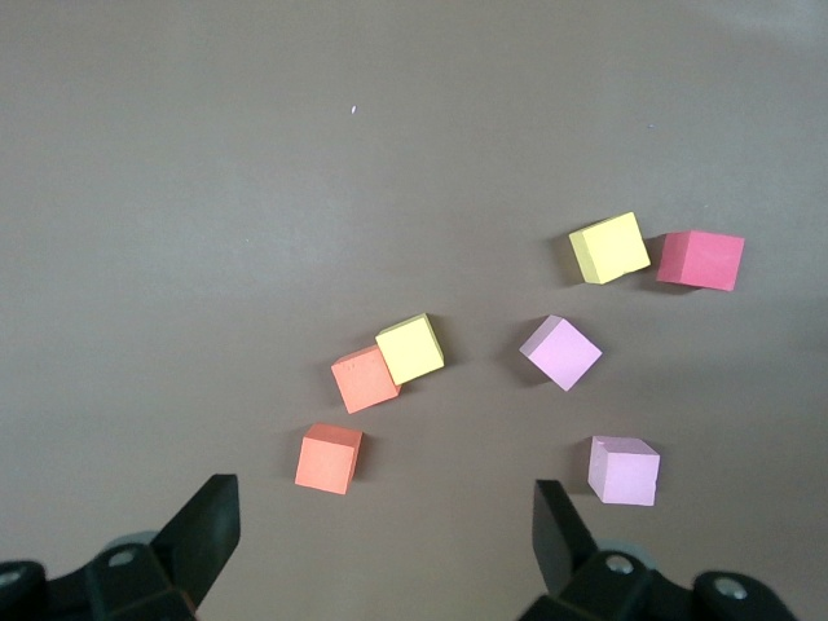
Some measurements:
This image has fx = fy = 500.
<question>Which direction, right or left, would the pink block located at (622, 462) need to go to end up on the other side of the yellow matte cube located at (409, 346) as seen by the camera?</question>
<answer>Left</answer>
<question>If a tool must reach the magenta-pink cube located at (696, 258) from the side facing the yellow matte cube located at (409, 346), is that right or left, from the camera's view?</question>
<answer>Left</answer>
